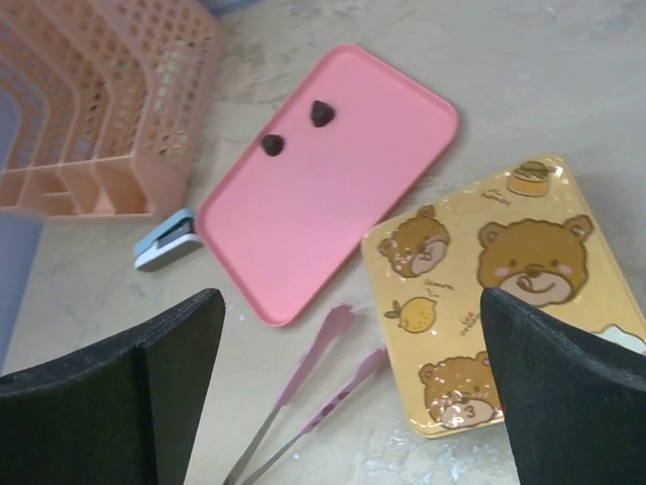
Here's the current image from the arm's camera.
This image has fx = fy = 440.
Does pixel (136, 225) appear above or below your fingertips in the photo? above
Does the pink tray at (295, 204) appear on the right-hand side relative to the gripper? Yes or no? no
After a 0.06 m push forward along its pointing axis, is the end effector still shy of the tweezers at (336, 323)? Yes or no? yes
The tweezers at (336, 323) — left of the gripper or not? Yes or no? yes
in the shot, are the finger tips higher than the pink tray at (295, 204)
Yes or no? no
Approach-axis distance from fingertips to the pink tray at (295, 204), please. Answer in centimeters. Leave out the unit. 28.4
